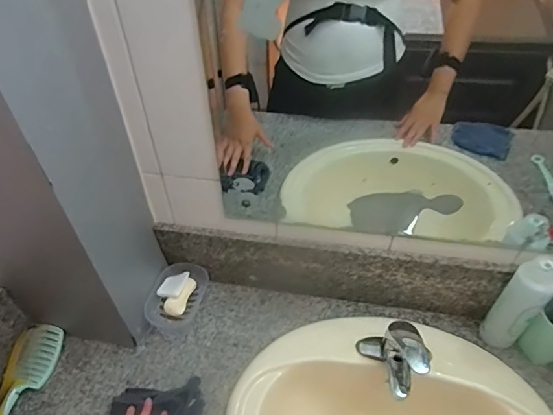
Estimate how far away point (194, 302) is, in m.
0.876
